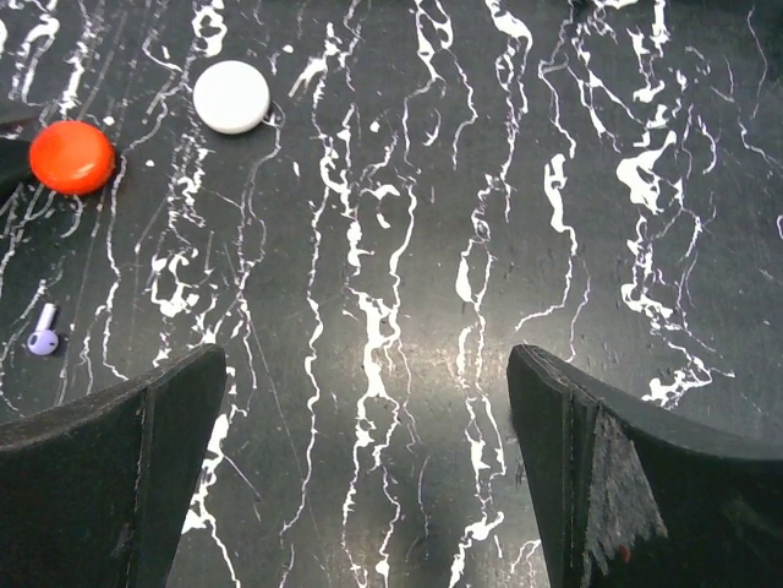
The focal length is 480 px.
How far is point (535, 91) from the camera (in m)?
0.321
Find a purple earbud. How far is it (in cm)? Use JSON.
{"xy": [42, 343], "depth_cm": 28.8}
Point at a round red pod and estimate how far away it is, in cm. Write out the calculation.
Pixel: (71, 156)
Endpoints: (71, 121), (71, 194)
Span in the image = 194 - 121 = 73 px
Physical span ≈ 4.8 cm
Depth = focal length × physical span / span in the image = 480 × 4.8 / 73 = 31.6 cm
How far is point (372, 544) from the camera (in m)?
0.262
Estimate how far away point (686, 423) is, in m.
0.086
